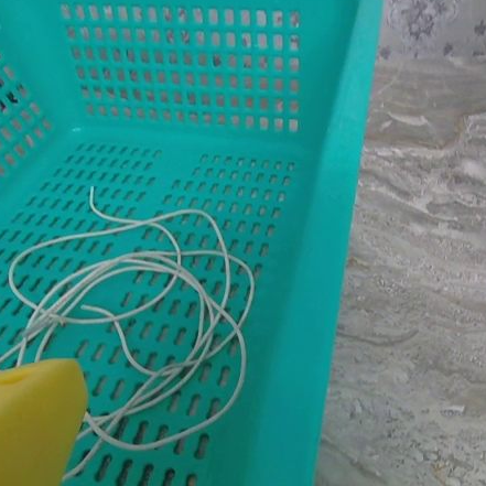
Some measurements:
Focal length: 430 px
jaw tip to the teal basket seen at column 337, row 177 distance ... 3 inches.
